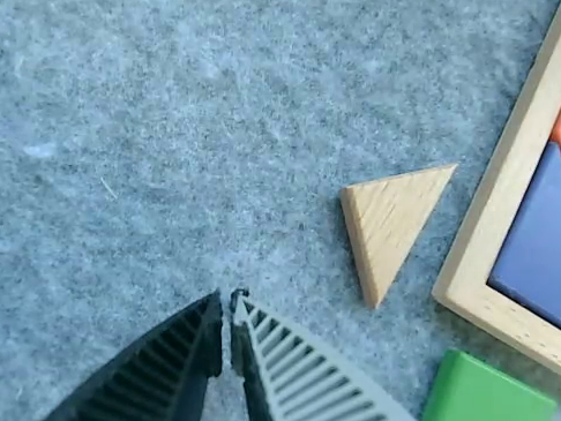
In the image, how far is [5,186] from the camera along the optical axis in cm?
12.8

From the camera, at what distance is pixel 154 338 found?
0.346ft

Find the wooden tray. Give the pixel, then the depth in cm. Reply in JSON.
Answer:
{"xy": [514, 173], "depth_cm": 15.6}

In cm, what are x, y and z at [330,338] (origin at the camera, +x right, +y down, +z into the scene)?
(1.4, 3.5, 14.3)

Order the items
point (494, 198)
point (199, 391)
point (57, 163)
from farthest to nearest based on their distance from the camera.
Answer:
point (494, 198) > point (57, 163) > point (199, 391)

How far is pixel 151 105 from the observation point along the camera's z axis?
0.461 feet

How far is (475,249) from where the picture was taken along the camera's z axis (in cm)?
14.9

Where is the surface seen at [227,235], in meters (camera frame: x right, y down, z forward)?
(-0.014, 0.007, 0.140)

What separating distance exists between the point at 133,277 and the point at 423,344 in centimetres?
8.3

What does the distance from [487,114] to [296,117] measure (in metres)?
0.06

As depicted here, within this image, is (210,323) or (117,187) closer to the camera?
(210,323)

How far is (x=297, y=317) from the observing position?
0.464ft

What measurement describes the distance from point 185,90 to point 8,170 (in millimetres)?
50

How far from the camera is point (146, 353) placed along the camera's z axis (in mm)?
101

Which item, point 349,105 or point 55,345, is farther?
point 349,105

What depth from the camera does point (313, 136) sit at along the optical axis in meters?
0.15

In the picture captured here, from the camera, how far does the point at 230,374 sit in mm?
133
